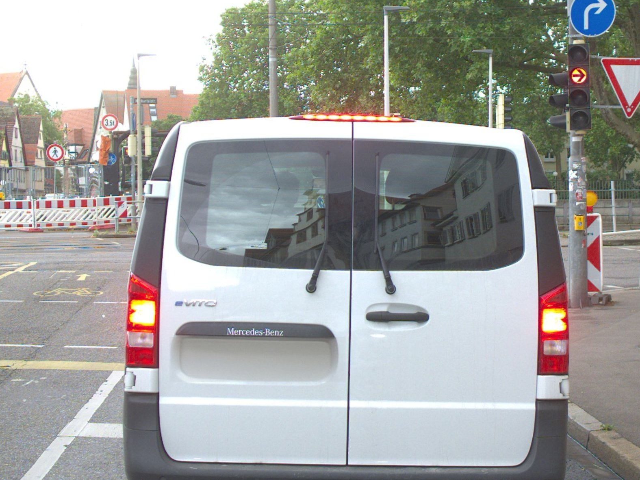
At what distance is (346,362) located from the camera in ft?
17.9

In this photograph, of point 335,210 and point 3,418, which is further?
point 3,418

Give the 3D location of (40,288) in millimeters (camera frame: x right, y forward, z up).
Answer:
(-4033, 20111, -701)

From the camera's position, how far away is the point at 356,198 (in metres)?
5.37

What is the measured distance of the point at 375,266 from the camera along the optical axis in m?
5.43

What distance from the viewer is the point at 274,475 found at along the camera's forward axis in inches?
216

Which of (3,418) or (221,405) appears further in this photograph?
(3,418)

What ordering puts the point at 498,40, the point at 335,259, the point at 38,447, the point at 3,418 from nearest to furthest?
the point at 335,259 < the point at 38,447 < the point at 3,418 < the point at 498,40

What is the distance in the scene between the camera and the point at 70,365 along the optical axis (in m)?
12.2

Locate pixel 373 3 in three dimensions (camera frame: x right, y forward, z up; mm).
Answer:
(1771, 45946, 7759)

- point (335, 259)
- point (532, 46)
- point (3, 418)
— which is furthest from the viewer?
point (532, 46)

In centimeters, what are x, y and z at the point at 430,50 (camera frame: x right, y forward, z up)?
(356, 4464, 603)

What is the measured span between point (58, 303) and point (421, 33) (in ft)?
91.8

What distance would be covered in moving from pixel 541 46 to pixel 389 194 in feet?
146

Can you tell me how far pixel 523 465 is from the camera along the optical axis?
18.0 ft

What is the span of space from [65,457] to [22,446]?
1.27 ft

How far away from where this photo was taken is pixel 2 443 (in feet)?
28.3

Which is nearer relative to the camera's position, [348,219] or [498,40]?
[348,219]

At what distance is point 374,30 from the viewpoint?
4918 cm

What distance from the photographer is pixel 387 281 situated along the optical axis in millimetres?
5416

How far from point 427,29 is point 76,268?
2171cm

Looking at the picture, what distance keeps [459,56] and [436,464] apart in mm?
46421

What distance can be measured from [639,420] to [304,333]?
444 centimetres
